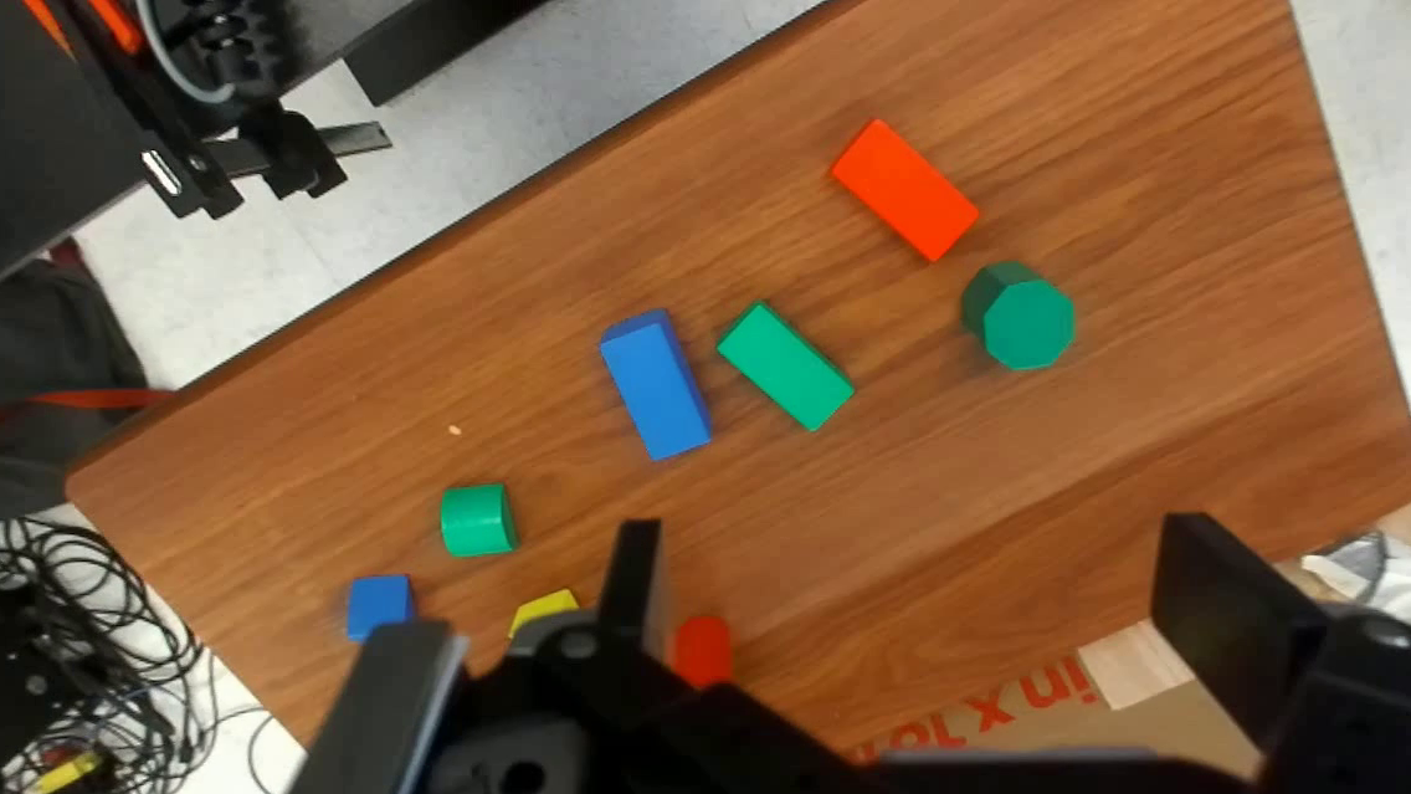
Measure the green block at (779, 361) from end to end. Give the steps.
True size ~ 6.0 cm
Edges: (735, 322), (834, 410)
Apparent size = sqrt((834 - 735)**2 + (410 - 322)**2) = 132 px
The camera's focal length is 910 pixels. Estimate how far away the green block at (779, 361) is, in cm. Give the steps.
Distance from the camera = focal length * true size / apparent size = 910 * 6.0 / 132 = 41.4 cm
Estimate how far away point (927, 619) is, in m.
0.483
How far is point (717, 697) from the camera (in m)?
0.096
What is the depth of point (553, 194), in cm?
39.5
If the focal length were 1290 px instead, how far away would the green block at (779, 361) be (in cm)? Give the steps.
Distance from the camera = focal length * true size / apparent size = 1290 * 6.0 / 132 = 58.6 cm
